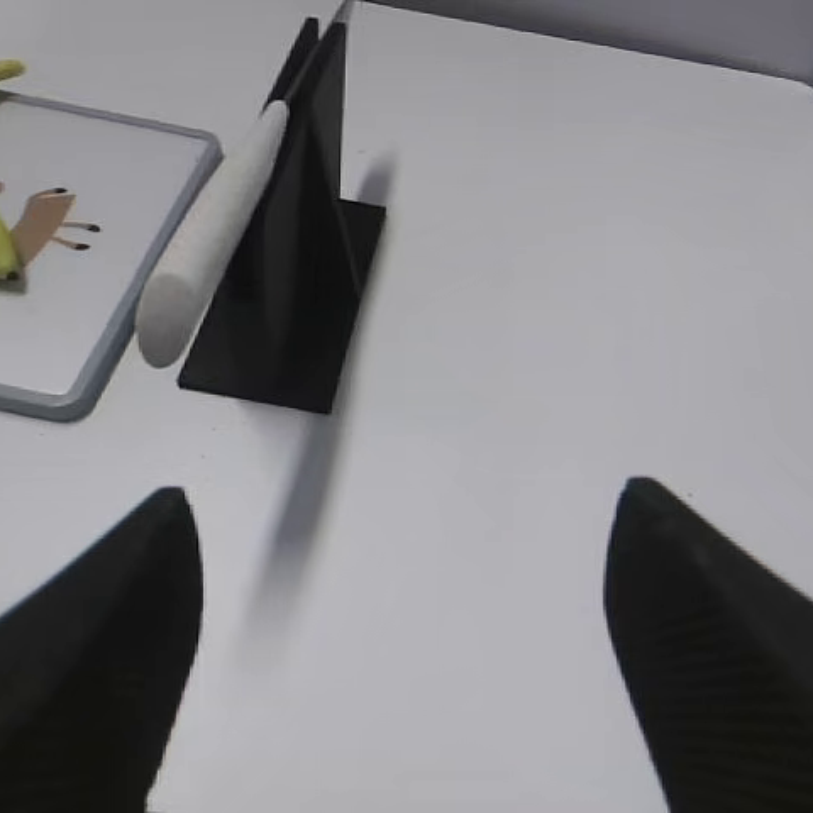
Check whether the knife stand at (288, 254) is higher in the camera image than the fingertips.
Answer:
yes
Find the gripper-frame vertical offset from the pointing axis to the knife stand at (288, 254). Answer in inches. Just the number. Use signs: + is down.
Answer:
1.4
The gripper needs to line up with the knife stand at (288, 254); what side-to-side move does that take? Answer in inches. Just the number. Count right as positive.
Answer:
-2.0
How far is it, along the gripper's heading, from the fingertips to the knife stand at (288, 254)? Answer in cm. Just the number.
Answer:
27.4
